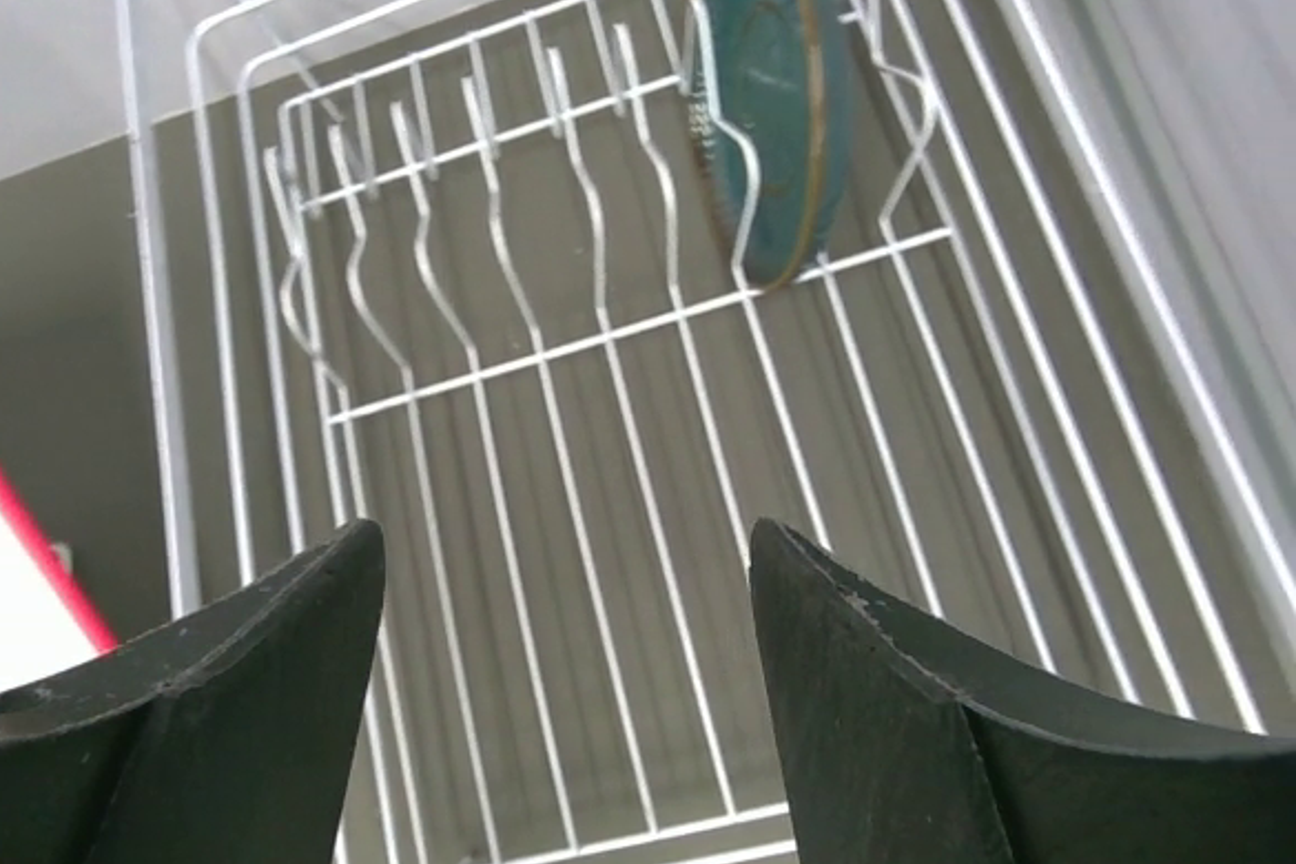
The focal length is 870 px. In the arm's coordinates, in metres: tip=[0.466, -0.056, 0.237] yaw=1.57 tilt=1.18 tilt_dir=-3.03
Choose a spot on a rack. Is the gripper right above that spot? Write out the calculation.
Rack: pixel (546, 393)
Where the gripper would land: (700, 623)
Error right in the picture: about -0.062 m
Error up in the picture: about 0.097 m
Picture right, in the arm's axes = (cos(yaw), sin(yaw)) = (cos(1.57), sin(1.57)) = (0.001, 1.000)
Picture up, in the arm's axes = (-sin(yaw), cos(yaw)) = (-1.000, 0.001)
Move = error right * picture right + error up * picture up = -0.062 * (0.001, 1.000) + 0.097 * (-1.000, 0.001) = (-0.097, -0.062) m
Target = tip + move = (0.466, -0.056) + (-0.097, -0.062) = (0.369, -0.118) m
Length of the move = sqrt((-0.097)^2 + (-0.062)^2) = 0.115 m
Lined up (within 0.02 m)? 0.115 >= 0.02, so no
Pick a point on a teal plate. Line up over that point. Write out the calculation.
Teal plate: pixel (769, 87)
Where the gripper would land: (700, 623)
Error right in the picture: about 0.040 m
Error up in the picture: about 0.184 m
Picture right, in the arm's axes = (cos(yaw), sin(yaw)) = (cos(1.57), sin(1.57)) = (0.001, 1.000)
Picture up, in the arm's axes = (-sin(yaw), cos(yaw)) = (-1.000, 0.001)
Move = error right * picture right + error up * picture up = 0.040 * (0.001, 1.000) + 0.184 * (-1.000, 0.001) = (-0.184, 0.040) m
Target = tip + move = (0.466, -0.056) + (-0.184, 0.040) = (0.282, -0.016) m
Length of the move = sqrt((-0.184)^2 + 0.040^2) = 0.188 m
Lined up to begin with (within 0.02 m)? 0.188 >= 0.02, so no
